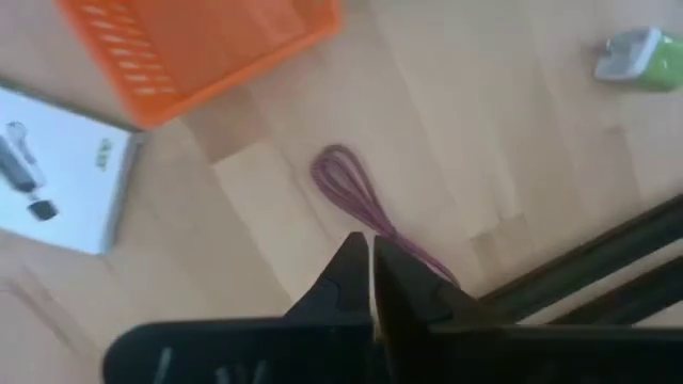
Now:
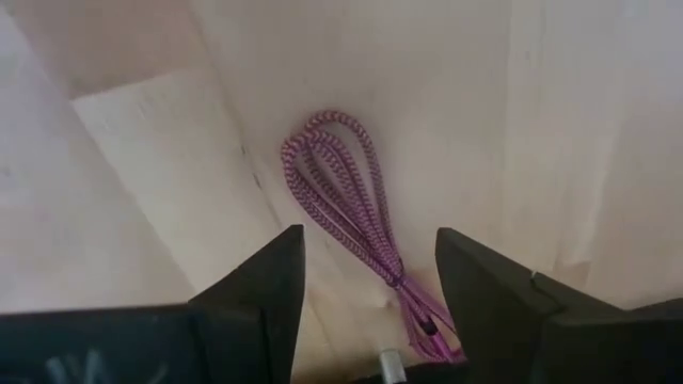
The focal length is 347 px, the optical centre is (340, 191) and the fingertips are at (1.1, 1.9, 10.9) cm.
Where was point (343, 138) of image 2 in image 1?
[342, 159]
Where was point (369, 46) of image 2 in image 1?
[344, 115]
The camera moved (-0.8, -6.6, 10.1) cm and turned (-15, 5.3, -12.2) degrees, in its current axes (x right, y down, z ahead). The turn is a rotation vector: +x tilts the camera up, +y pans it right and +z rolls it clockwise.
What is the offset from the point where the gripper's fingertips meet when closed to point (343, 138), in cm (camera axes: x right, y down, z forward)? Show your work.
In image 1: (342, 159)
Lens distortion: small
Corrected for the turn = (342, 159) rotated by (15, -5.3, 12.2) degrees = (326, 61)
Shift in y = 61 - 138 = -77 px
Pixels from centre = 61 - 191 = -130 px
Depth = (focal length * move down - pixels from centre * move ahead) / shift = (347 * (-6.6) - (-130) * 10.1) / (-77) = (-2290.2 - (-1313)) / (-77) = -977.2 / (-77) = 12.7 cm
Right of the camera = (x - centre x) * depth / focal length = (343 - 340) * 12.7 / 347 = 0.1 cm
Down from the camera = (y - centre y) * depth / focal length = (138 - 191) * 12.7 / 347 = -1.9 cm
Offset = (right, down, depth) - fingertips = (0.1, -1.9, 12.7) - (1.1, 1.9, 10.9) = (-1.0, -3.8, 1.8) cm
Is that point where the fingertips would close? no
